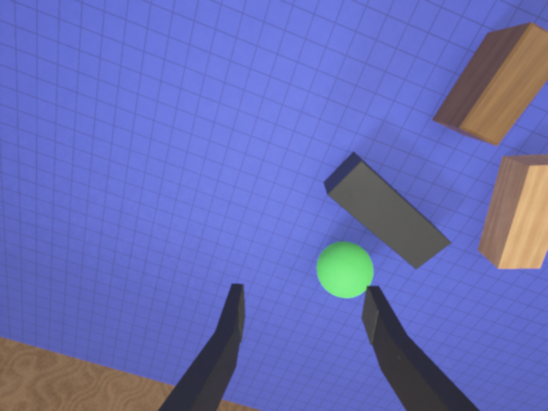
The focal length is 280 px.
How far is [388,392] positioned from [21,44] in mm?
412

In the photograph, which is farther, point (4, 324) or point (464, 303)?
point (4, 324)

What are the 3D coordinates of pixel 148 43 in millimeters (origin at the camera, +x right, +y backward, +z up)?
(-76, -171, 98)

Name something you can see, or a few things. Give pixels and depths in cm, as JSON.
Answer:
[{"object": "block", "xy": [384, 211], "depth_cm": 18.0}, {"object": "ball", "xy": [344, 269], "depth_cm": 18.6}]

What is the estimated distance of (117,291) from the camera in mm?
252

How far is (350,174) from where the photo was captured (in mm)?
171

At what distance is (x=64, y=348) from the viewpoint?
287 mm

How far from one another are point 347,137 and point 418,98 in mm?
48

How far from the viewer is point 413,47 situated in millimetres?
165

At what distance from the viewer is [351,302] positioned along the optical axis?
243mm

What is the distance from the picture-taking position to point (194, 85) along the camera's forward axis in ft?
0.589

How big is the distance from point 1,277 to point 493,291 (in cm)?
42.3

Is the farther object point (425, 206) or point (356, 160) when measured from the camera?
point (425, 206)

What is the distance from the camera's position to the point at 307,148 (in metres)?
0.192

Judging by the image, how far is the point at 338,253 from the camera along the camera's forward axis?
193 mm

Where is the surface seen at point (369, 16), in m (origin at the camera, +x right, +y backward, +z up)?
(0.054, -0.160, 0.106)

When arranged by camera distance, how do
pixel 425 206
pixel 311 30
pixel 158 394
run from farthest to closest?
pixel 158 394, pixel 425 206, pixel 311 30

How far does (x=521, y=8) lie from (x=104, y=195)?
0.288m
